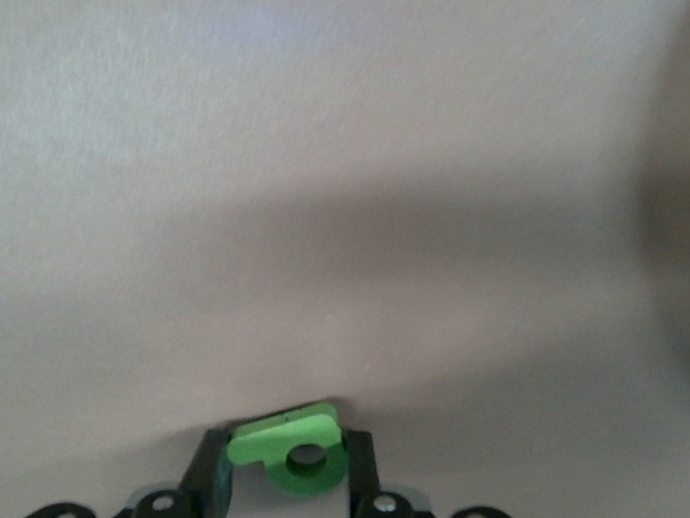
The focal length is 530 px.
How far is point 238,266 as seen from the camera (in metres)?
0.15

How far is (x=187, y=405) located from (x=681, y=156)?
0.518 feet

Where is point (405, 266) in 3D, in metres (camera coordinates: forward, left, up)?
(0.154, -0.017, -0.002)

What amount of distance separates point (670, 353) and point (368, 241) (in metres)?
0.10

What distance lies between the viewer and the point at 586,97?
0.15 metres

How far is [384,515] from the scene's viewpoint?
11.2 cm

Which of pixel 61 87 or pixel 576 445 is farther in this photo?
pixel 576 445

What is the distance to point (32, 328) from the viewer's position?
0.501 feet

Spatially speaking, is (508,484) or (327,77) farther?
(508,484)

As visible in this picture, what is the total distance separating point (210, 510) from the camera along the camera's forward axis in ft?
0.42

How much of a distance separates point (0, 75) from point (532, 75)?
0.472 feet

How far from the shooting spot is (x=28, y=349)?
0.15 m

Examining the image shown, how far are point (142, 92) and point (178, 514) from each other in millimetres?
107

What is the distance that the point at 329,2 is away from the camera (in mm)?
141

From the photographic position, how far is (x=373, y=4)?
142 mm

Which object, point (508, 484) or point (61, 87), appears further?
point (508, 484)

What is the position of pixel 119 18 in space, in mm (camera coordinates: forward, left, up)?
(140, 60, 64)

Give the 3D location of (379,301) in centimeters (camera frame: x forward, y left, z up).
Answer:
(15.5, -1.0, -1.2)

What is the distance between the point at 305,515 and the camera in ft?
0.55

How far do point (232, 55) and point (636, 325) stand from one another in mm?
139

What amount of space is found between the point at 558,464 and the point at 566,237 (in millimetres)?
71
